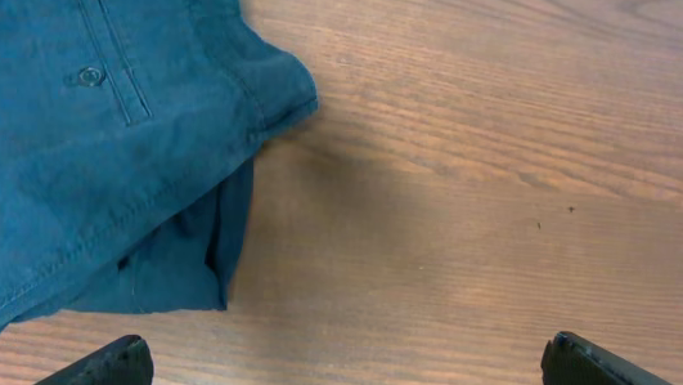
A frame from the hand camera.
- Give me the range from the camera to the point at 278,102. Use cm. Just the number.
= 25.3
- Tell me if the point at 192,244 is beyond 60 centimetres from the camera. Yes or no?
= No
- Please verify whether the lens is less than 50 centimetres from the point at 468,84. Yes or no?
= Yes
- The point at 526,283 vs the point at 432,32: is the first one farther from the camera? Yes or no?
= No
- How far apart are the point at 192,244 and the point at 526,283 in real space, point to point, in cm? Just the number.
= 25.9
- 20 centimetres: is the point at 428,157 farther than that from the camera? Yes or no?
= Yes
